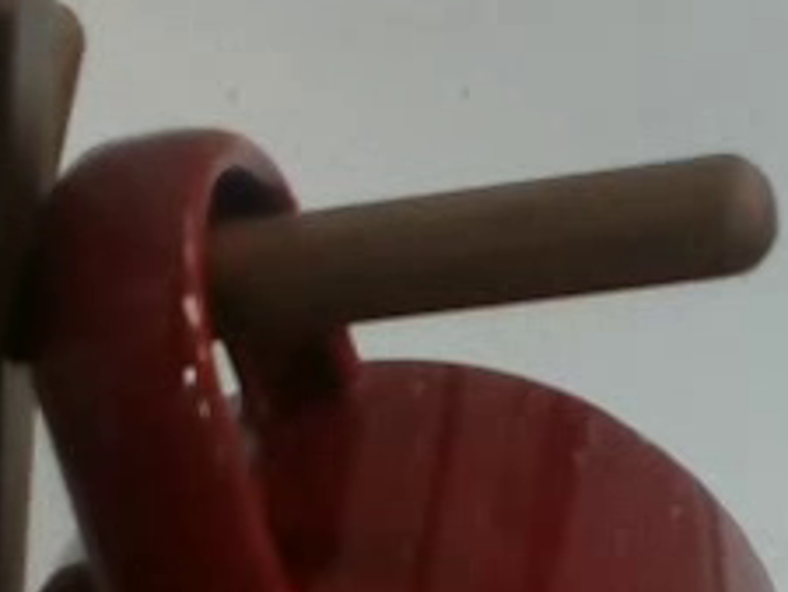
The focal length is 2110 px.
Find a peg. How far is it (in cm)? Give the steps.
Pixel: (513, 236)
Opposite edges: (211, 290), (776, 210)
Apparent size = sqrt((776 - 211)^2 + (290 - 210)^2) = 571 px
Physical size: about 4.4 cm
Depth = focal length * physical size / apparent size = 2110 * 4.4 / 571 = 16.3 cm
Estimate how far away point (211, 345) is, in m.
0.162
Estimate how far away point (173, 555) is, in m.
0.159
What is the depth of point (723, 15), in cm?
60.1
